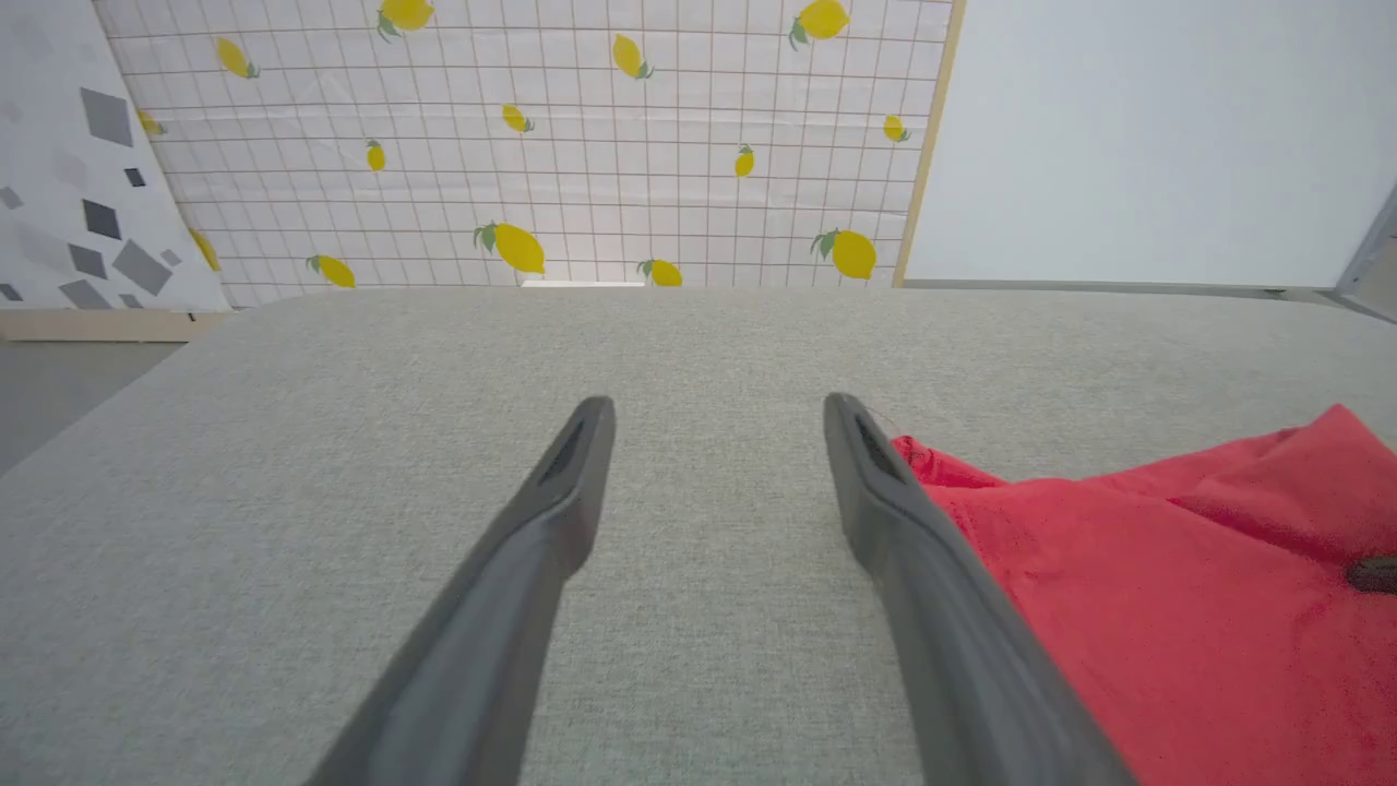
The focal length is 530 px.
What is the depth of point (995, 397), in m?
0.30
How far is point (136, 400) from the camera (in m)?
0.32
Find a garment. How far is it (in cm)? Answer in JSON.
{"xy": [1147, 590], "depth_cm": 18.9}
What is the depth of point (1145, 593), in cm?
18.9
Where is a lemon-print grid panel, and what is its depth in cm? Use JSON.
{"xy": [546, 142], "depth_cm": 83.7}
